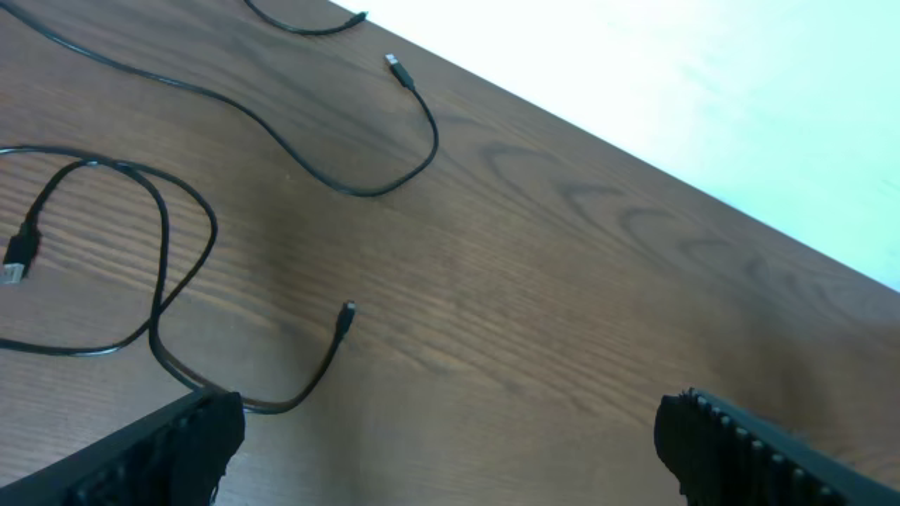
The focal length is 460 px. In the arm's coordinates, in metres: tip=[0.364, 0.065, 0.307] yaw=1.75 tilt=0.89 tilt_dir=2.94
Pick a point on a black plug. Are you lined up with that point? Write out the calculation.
Black plug: at (23, 245)
Spot straight below the gripper: (285, 416)
Offset right in the picture: about -0.196 m
Offset up in the picture: about 0.115 m
Picture right, in the arm's axes = (cos(yaw), sin(yaw)) = (cos(1.75), sin(1.75)) = (-0.178, 0.984)
Picture up, in the arm's axes = (-sin(yaw), cos(yaw)) = (-0.984, -0.178)
Move = offset right * picture right + offset up * picture up = -0.196 * (-0.178, 0.984) + 0.115 * (-0.984, -0.178) = (-0.078, -0.213) m
Goal = tip + move = (0.364, 0.065) + (-0.078, -0.213) = (0.286, -0.148) m
Distance to move = sqrt((-0.078)^2 + (-0.213)^2) = 0.227 m
Lined up (within 0.02 m)? 0.227 >= 0.02, so no
